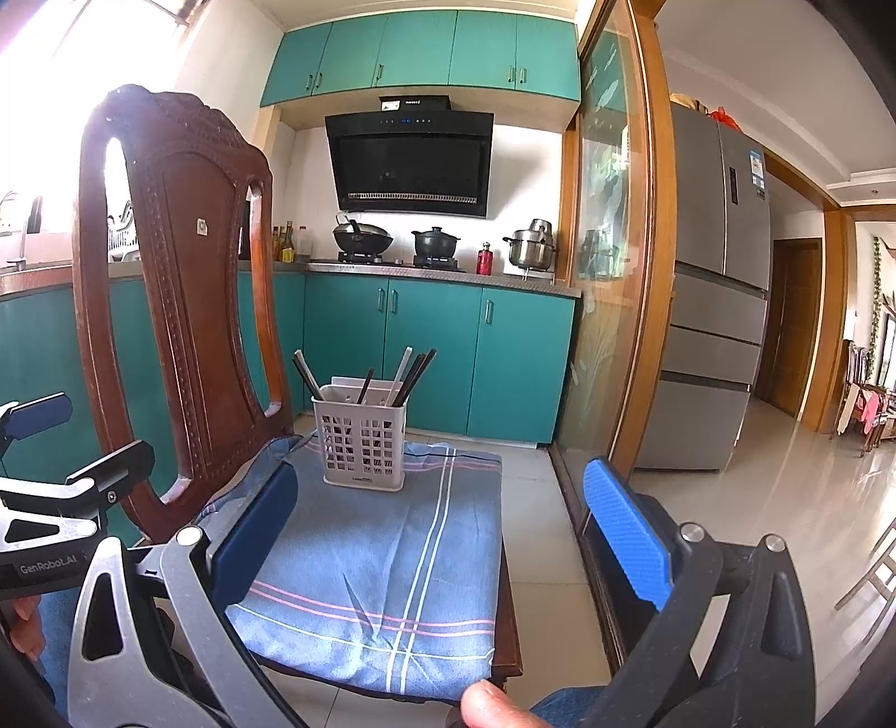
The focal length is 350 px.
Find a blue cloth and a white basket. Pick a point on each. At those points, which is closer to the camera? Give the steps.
Blue cloth: at (374, 589), depth ~ 31.8 cm
White basket: at (362, 438), depth ~ 49.6 cm
Compare the depths: 31.8 < 49.6
Closer to the camera: blue cloth
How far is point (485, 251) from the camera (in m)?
1.844
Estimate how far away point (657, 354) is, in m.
1.001
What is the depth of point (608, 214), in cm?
113.3
